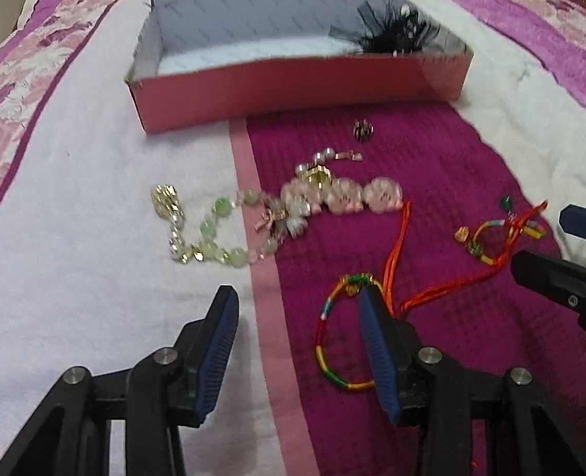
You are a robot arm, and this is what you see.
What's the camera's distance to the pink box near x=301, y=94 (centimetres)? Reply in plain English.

Close to 20.2cm.

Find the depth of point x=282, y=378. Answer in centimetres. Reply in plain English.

11.9cm from the camera.

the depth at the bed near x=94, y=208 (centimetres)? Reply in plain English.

That's 16.2cm.

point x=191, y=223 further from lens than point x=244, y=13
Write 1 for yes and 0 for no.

0

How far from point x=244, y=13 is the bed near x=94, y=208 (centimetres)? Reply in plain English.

My estimate is 25.4cm.

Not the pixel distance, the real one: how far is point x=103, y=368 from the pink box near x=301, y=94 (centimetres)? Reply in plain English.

Somewhere around 20.1cm.

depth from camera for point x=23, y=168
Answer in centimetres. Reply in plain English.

18.3cm or so.

